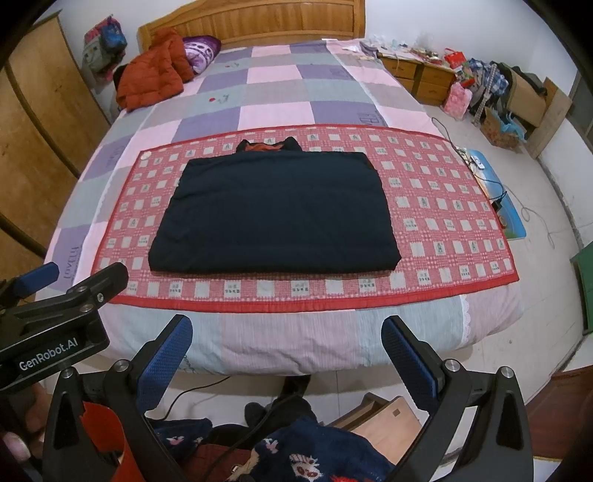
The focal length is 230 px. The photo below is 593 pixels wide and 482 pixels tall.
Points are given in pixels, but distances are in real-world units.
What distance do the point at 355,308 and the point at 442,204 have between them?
0.466 meters

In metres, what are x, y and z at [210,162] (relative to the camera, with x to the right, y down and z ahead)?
(-0.272, -0.291, 0.696)

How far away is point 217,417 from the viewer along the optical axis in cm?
79.8

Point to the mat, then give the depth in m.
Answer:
[445,223], 0.590 m

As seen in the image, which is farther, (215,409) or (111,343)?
(215,409)

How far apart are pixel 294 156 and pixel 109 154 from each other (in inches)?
41.55

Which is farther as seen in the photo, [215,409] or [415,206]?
[215,409]

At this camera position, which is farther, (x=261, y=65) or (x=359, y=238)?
(x=261, y=65)

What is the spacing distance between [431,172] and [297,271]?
2.048ft

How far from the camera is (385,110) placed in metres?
0.875

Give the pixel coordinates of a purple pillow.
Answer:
(200,52)

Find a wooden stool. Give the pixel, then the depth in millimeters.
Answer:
(389, 423), 505 millimeters

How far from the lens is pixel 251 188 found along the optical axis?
0.621 m

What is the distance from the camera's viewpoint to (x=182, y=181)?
0.665m

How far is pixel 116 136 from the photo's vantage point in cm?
96.3

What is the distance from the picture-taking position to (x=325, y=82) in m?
1.005

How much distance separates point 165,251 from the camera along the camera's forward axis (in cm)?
56.0

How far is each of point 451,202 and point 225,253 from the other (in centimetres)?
73.5

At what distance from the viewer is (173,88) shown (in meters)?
1.050

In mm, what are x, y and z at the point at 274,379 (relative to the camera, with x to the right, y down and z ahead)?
(-75, 579, 891)
